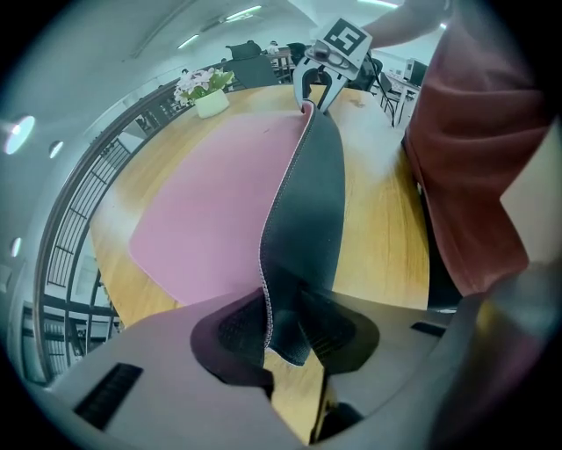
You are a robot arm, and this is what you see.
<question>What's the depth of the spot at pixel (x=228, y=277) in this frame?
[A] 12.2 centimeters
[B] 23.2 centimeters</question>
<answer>[A]</answer>
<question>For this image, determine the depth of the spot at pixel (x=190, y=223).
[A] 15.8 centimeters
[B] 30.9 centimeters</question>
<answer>[A]</answer>
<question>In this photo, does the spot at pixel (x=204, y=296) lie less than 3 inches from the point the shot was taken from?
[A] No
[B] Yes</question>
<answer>[A]</answer>
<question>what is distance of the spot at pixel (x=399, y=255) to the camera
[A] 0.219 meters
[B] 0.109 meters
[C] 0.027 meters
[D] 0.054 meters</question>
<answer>[B]</answer>
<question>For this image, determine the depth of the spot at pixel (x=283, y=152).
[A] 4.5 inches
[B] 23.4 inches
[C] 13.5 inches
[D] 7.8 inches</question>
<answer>[D]</answer>
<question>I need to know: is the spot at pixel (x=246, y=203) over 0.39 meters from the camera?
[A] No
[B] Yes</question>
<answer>[A]</answer>
